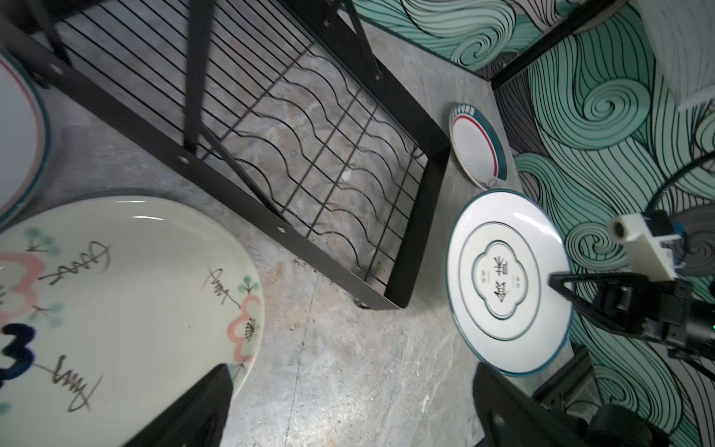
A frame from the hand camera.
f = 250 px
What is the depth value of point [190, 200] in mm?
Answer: 256
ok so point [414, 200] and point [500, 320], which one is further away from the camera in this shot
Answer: point [414, 200]
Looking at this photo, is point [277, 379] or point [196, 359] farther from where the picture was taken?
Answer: point [277, 379]
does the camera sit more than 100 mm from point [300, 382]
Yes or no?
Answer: Yes.
